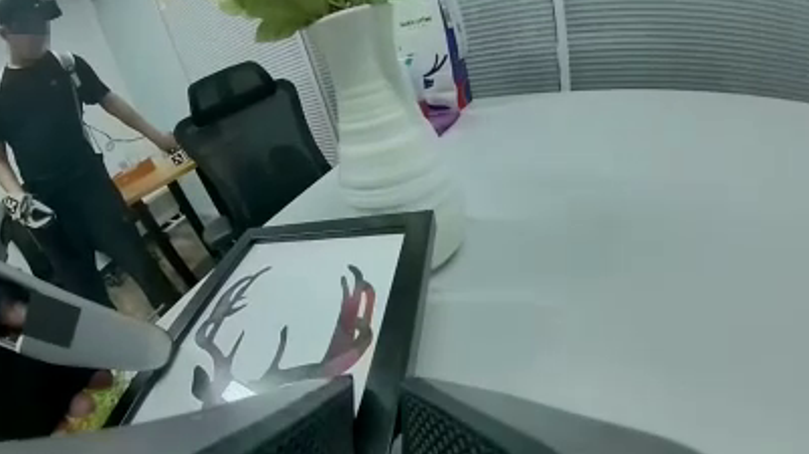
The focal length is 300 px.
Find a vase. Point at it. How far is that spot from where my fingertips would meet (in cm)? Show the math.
Where the fingertips would meet: pixel (357, 378), depth ~ 10.7 cm
Vase: pixel (384, 114), depth ~ 18.6 cm
Ahead = object depth - fingertip depth = 18.6 - 10.7 = 7.9 cm
Right of the fingertips ~ 1.2 cm
Down from the fingertips ~ -13.0 cm
Distance = sqrt(ahead**2 + right**2 + down**2) = sqrt(7.9**2 + 1.2**2 + (-13.0)**2) = 15.3 cm
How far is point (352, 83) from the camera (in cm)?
17.9
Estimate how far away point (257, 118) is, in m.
1.083
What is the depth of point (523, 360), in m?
0.162
